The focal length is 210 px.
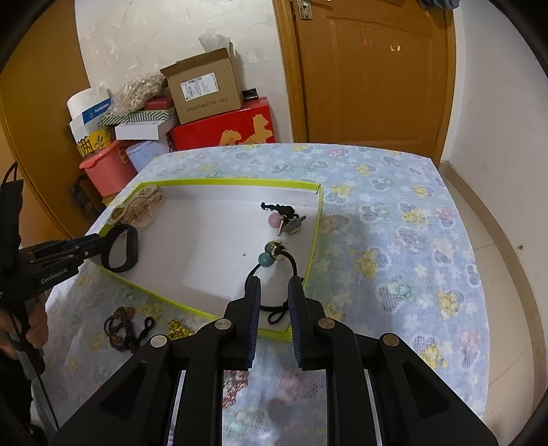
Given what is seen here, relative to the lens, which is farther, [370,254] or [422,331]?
[370,254]

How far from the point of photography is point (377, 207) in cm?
21.9

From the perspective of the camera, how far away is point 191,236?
0.23 meters

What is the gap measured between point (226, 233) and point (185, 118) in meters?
0.67

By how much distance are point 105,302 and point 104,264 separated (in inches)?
1.81

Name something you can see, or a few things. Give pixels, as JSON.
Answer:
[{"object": "dark beaded bracelet", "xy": [120, 326]}]

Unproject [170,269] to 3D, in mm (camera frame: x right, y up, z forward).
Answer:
(-108, -41, 202)

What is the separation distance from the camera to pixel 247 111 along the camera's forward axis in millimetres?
669

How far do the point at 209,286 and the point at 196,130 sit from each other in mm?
699

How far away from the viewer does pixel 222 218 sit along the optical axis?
23.9 centimetres

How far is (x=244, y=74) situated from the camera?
686 mm

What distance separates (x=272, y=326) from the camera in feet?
0.49

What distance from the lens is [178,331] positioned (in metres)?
0.15

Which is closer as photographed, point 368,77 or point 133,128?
point 133,128

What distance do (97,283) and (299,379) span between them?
266 millimetres

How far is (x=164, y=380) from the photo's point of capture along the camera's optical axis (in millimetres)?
50

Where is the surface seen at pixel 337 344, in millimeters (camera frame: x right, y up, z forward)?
(23, -40, 64)

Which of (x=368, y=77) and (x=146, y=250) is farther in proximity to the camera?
(x=368, y=77)
